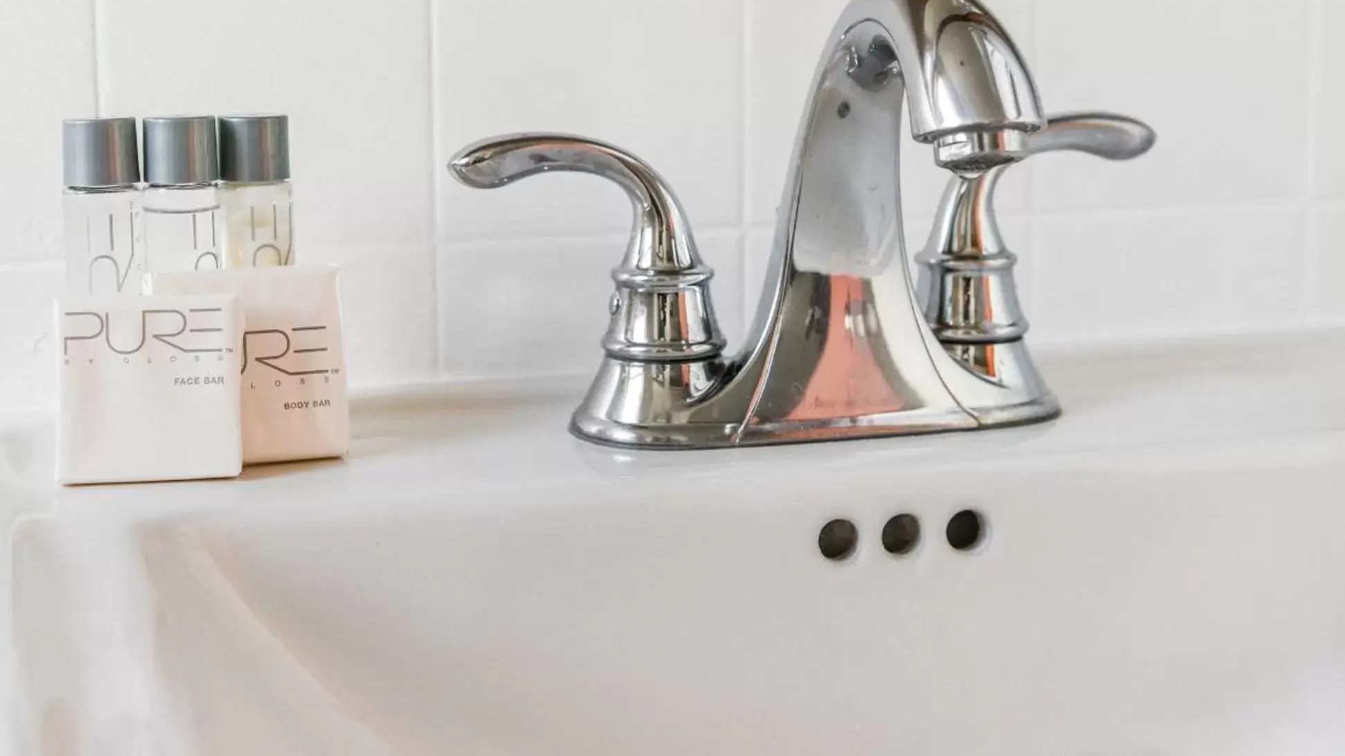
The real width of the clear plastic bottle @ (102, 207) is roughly 0.025 meters.
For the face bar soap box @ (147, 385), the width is 0.066 meters.
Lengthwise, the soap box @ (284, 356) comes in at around 0.064 meters.
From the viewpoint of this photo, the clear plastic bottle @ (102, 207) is 0.780 meters away.
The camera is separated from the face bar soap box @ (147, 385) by 0.750 meters.
